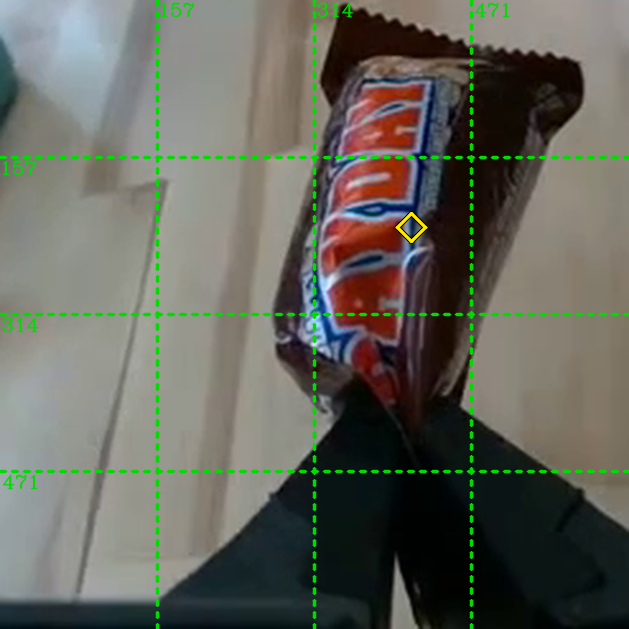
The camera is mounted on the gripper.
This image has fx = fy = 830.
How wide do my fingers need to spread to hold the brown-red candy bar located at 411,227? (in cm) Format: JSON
{"result_cm": 2.9}
